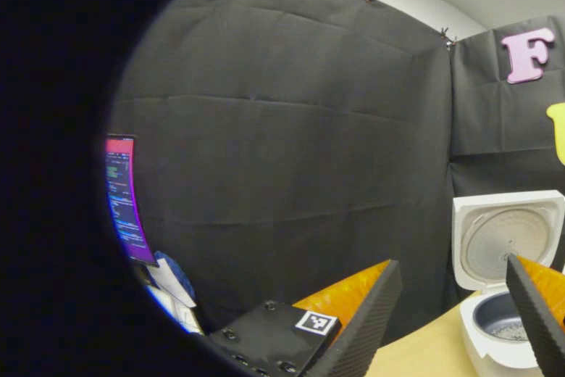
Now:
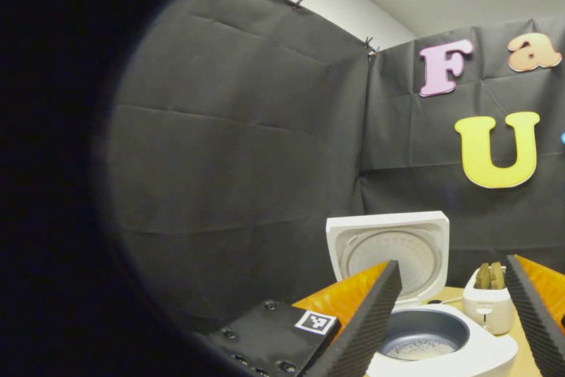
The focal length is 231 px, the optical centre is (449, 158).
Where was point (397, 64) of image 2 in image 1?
[479, 53]
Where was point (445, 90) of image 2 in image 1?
[533, 77]
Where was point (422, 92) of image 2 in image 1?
[510, 79]
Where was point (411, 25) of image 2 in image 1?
[478, 17]
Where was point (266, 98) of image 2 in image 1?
[355, 86]
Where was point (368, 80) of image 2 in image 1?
[451, 68]
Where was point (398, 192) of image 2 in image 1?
[491, 177]
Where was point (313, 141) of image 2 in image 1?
[406, 127]
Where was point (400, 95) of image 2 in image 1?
[487, 82]
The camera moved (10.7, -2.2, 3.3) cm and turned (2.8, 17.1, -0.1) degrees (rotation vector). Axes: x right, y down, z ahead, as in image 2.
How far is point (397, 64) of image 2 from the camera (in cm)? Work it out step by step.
Same point in image 1: (479, 53)
Lens distortion: too large to triangulate
Depth ~ 114.0 cm
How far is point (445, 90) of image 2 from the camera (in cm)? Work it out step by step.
Same point in image 1: (533, 77)
Lens distortion: too large to triangulate
Depth ~ 99.9 cm
